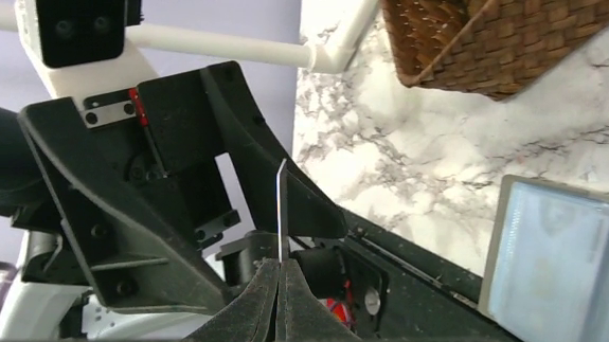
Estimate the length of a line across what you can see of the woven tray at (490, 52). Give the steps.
Actual size ≈ 12.3 cm
Edges: (387, 28), (603, 28)
Size in pixels = 603 − 387 = 216 px
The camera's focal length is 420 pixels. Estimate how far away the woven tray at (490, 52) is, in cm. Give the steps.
Distance from the camera = focal length × actual size / size in pixels = 420 × 12.3 / 216 = 23.9 cm
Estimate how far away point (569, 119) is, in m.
0.245
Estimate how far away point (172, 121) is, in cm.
21.9
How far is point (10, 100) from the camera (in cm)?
60.6
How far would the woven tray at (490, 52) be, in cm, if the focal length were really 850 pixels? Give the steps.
Distance from the camera = focal length × actual size / size in pixels = 850 × 12.3 / 216 = 48.4 cm
